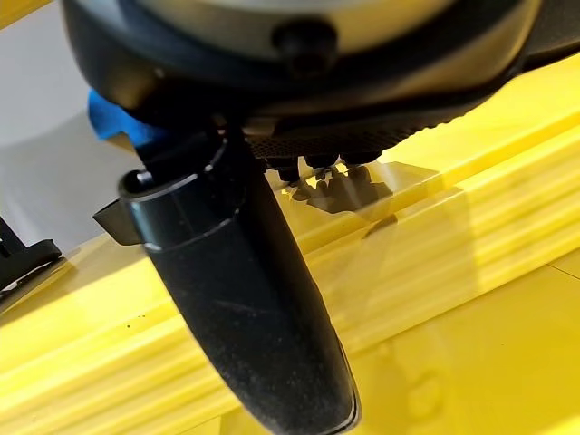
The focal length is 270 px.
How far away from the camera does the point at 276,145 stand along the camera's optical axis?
0.239 ft

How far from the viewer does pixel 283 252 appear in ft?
0.21

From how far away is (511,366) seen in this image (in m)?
0.13

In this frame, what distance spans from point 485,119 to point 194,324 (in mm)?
152

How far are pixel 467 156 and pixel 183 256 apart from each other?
0.11m

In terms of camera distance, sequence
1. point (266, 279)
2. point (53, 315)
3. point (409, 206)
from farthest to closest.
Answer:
point (53, 315) > point (409, 206) > point (266, 279)

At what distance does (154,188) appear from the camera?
0.06 metres

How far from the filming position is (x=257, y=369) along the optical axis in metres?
0.07

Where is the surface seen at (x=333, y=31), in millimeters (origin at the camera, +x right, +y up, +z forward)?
(7, 31, 44)

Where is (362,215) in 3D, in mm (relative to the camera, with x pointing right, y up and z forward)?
(28, 4, 106)

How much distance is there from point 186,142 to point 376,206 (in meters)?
0.07

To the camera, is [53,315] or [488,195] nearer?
[488,195]

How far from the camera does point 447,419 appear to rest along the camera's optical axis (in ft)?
0.40

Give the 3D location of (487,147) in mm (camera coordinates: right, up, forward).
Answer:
(78, 31, 108)

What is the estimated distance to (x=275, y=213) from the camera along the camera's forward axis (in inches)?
2.56

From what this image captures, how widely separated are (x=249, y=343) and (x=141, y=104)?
0.06 metres

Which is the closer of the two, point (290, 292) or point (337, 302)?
point (290, 292)

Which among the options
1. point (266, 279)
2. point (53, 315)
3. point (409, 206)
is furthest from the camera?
point (53, 315)

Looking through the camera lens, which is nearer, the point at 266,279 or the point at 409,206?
the point at 266,279

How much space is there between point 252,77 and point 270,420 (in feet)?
0.28

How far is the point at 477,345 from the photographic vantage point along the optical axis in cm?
13.7

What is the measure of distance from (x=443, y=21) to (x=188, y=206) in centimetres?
5.3

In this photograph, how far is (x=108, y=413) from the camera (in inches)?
5.00
